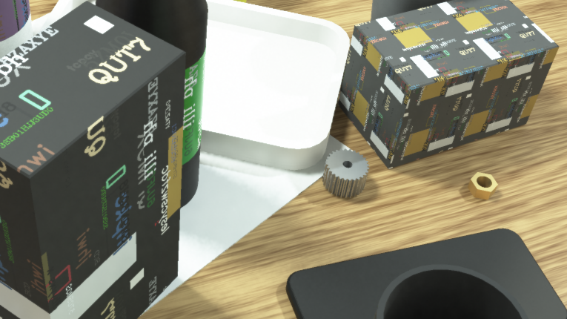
The range from the camera to the box at 67,183 is 359 millimeters.
The estimated depth of the nut at 485,182 from the camera is 596 millimeters.
From the lens, the gear at 345,173 is about 567 millimeters away.
